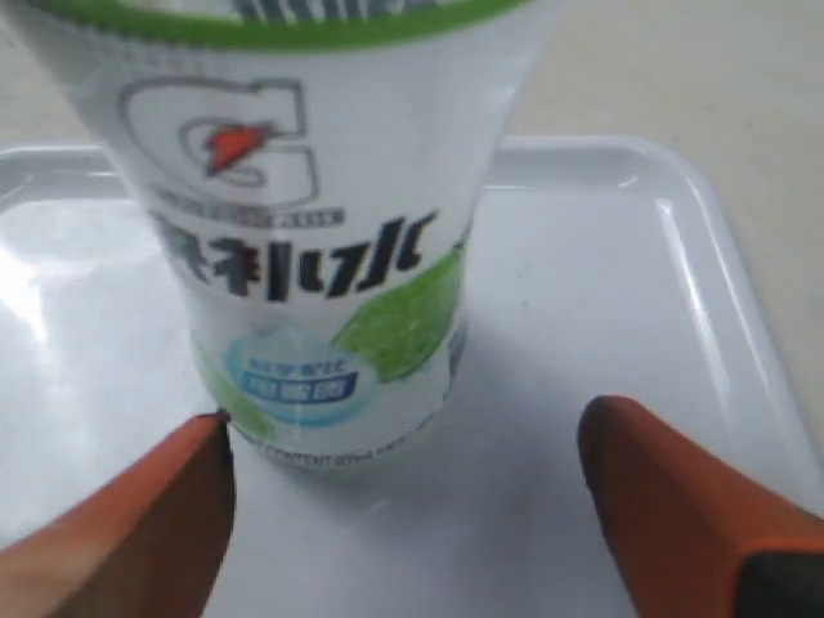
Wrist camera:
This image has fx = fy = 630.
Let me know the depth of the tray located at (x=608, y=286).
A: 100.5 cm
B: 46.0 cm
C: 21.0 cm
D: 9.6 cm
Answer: C: 21.0 cm
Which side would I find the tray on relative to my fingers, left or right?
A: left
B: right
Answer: B: right
